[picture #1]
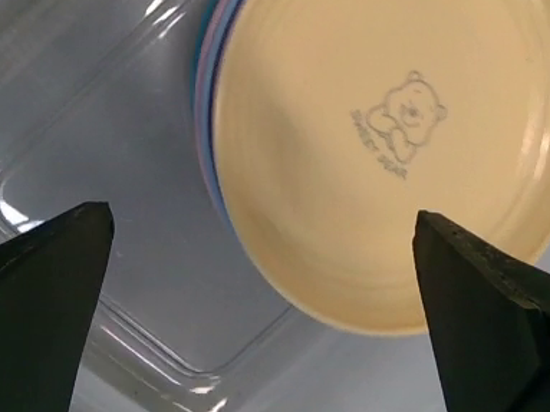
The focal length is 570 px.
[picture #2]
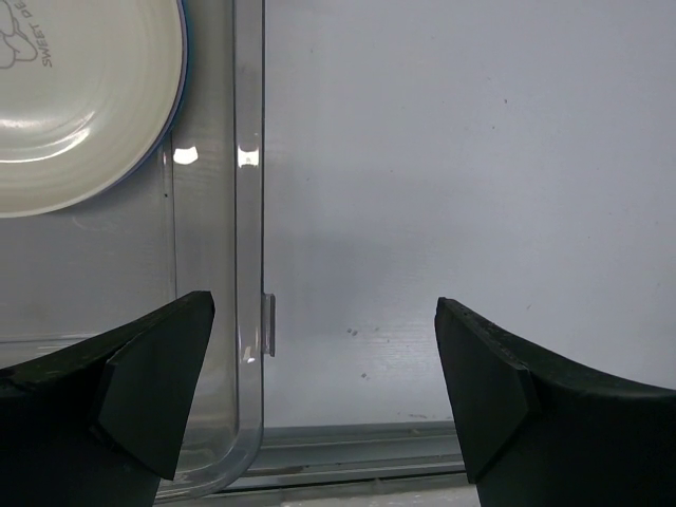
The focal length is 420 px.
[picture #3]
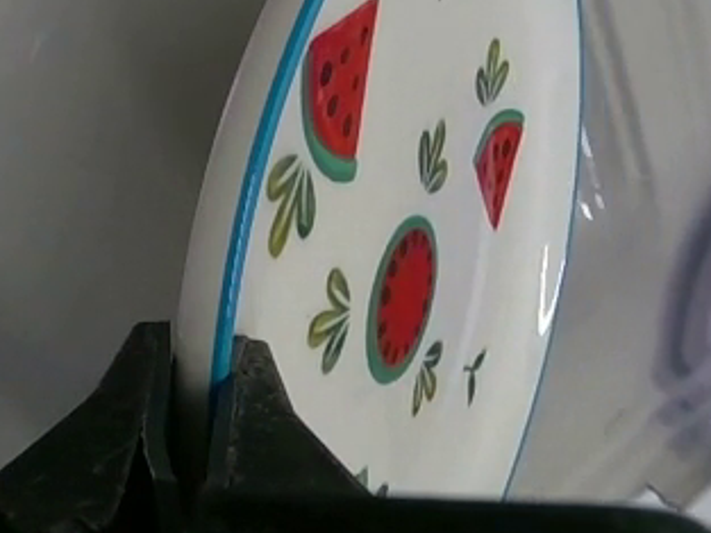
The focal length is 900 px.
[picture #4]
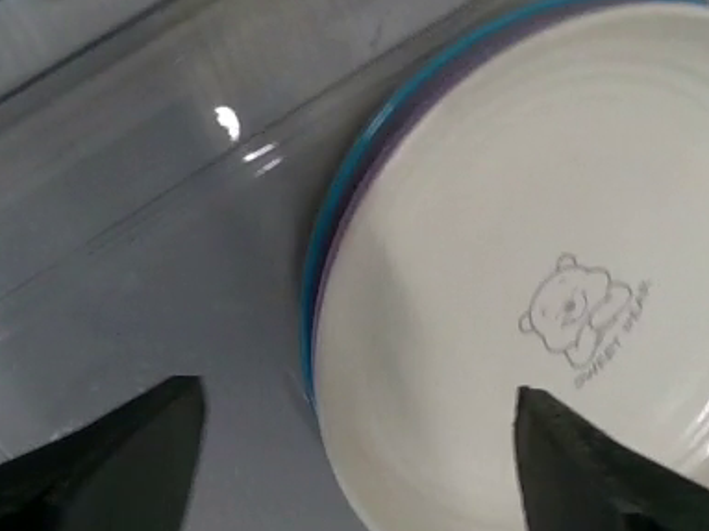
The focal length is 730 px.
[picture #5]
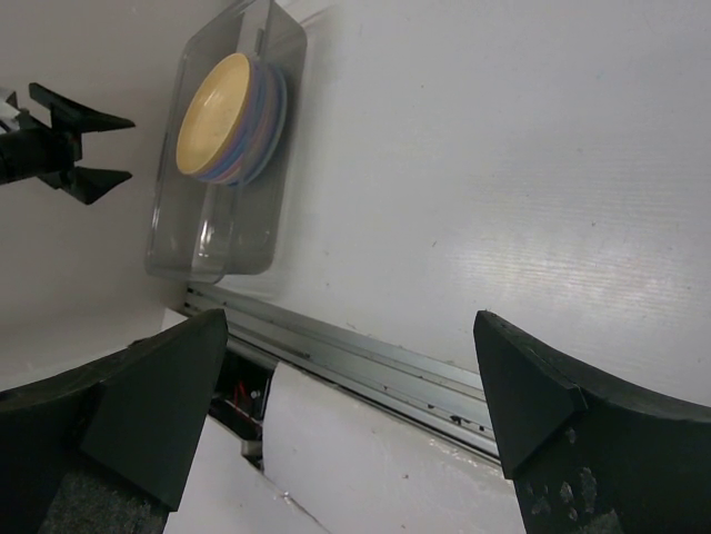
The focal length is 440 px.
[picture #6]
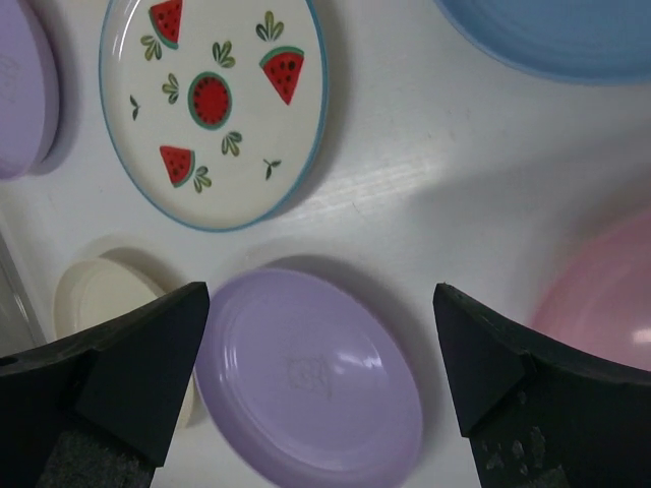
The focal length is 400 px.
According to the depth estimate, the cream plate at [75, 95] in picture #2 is ten inches from the camera.
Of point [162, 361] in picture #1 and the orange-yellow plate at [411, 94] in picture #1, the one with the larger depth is point [162, 361] in picture #1.
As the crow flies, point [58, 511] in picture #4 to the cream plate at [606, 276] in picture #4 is eight inches.
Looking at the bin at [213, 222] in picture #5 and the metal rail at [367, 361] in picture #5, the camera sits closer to the metal rail.
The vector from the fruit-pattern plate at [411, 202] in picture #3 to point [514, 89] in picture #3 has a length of three inches.
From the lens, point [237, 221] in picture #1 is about nine inches away.
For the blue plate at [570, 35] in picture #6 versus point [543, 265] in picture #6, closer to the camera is the blue plate at [570, 35] in picture #6.
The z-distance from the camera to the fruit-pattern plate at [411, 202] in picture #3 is eight inches.
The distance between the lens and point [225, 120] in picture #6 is twelve inches.
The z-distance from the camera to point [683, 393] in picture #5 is eleven inches.
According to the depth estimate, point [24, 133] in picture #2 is ten inches from the camera.
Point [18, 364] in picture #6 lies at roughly three inches from the camera.
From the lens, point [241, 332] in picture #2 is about nine inches away.
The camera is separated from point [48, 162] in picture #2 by ten inches.
